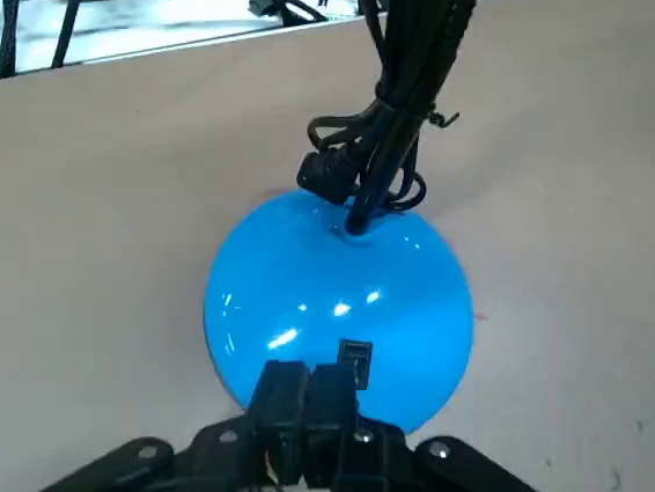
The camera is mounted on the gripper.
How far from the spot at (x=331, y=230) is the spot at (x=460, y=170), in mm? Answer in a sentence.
As the crow flies, the spot at (x=460, y=170) to the spot at (x=331, y=230) is 108 millimeters.

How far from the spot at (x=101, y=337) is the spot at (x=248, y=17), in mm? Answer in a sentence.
As the crow flies, the spot at (x=248, y=17) to the spot at (x=101, y=337) is 246 millimeters.

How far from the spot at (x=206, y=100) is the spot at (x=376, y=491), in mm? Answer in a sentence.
As the crow flies, the spot at (x=376, y=491) to the spot at (x=206, y=100) is 256 millimeters.

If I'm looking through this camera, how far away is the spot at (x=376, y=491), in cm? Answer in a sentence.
Relative to the camera, the spot at (x=376, y=491) sits at a depth of 8.1 centimeters.

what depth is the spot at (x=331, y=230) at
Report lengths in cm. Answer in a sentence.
The z-distance from the camera to the spot at (x=331, y=230) is 23.6 centimeters.

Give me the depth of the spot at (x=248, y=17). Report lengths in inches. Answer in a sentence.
Seen from the camera, the spot at (x=248, y=17) lies at a depth of 13.0 inches.

